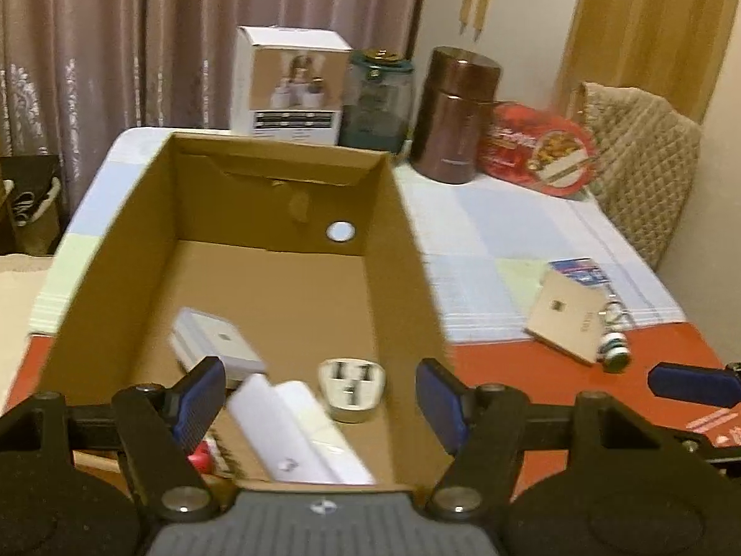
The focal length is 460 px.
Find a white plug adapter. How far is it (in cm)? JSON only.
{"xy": [352, 389], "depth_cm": 34.3}
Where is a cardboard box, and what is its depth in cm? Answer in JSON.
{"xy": [401, 257], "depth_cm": 36.0}
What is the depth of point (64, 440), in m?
0.073
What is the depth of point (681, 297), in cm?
93.1
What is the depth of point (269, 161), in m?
0.441
